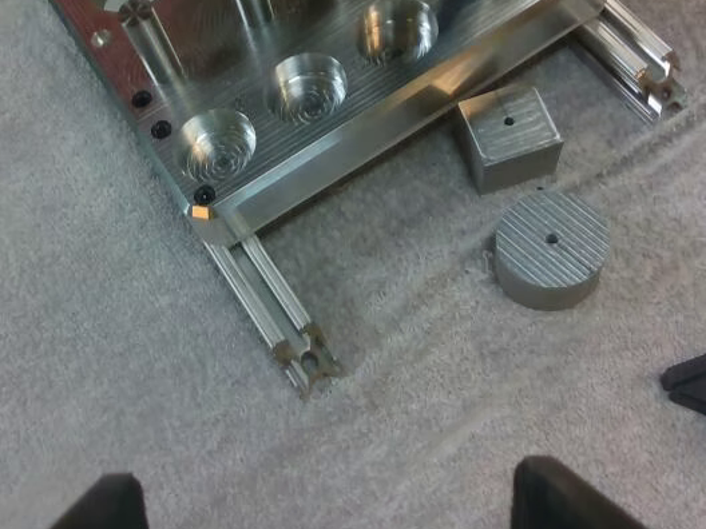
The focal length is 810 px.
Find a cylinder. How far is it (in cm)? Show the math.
Location: (142, 26)
Edge pixels: (130, 1), (170, 81)
Apparent span = √((170 - 130)² + (81 - 1)²) = 89 px
True span ≈ 4.4 cm
Depth = focal length × true span / apparent span = 810 × 4.4 / 89 = 40.0 cm
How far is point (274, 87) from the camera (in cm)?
40.0
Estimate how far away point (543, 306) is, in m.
0.385
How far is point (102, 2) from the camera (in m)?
0.453
